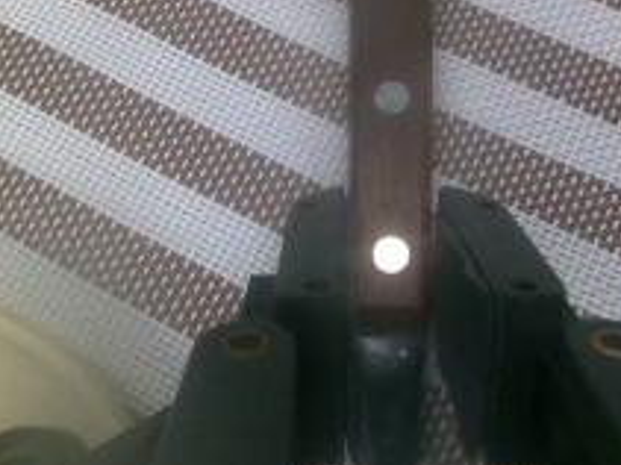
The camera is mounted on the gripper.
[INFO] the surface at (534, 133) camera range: 0.113 m
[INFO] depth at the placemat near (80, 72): 0.121 m
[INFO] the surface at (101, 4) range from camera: 0.123 m
